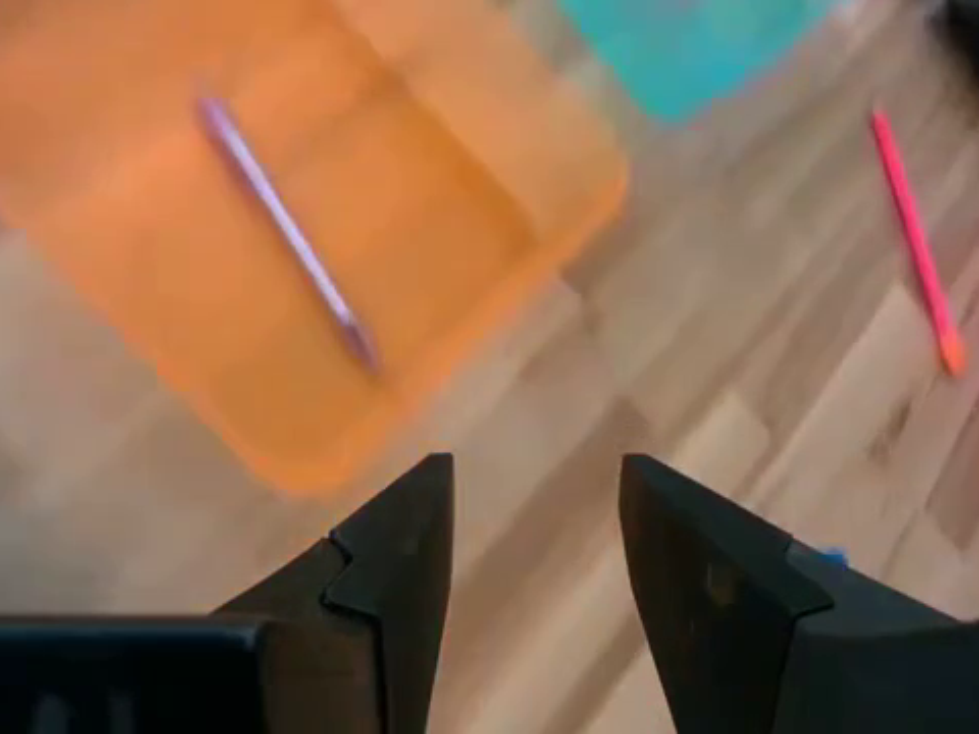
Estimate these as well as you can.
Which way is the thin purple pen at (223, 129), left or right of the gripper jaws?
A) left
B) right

A)

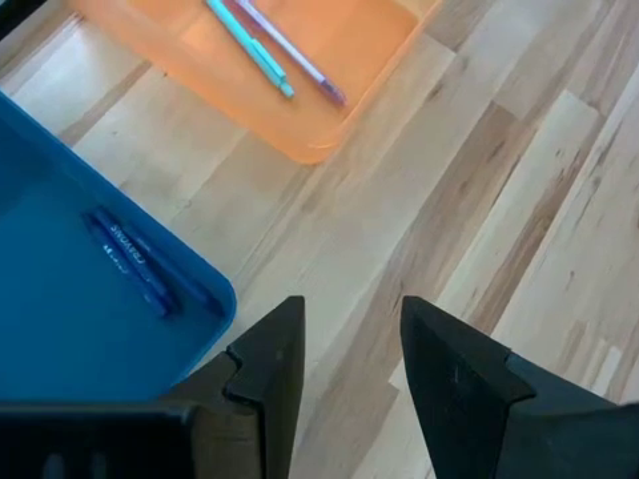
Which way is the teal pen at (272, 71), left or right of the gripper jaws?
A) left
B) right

A)

